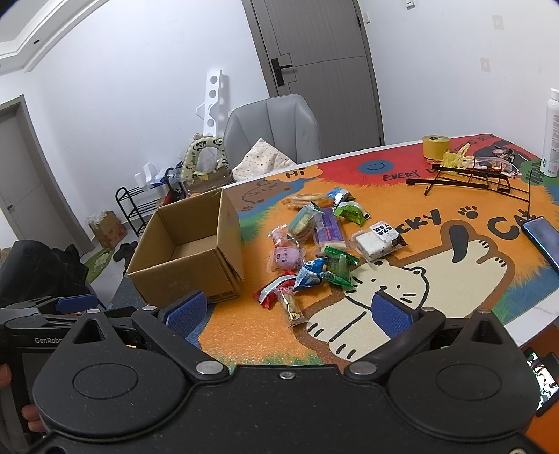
viewer distance to the spot at pixel (306,337) = 0.3 meters
the spot at pixel (203,189) distance from viewpoint = 1.9 meters
the spot at pixel (82,202) or the spot at pixel (184,34) nearer camera = the spot at pixel (184,34)
3D dist the spot at pixel (306,337) to the spot at pixel (203,189) = 1.8 meters
measured depth of the spot at pixel (486,167) = 0.5 meters
the spot at pixel (226,28) depth value = 1.5 meters
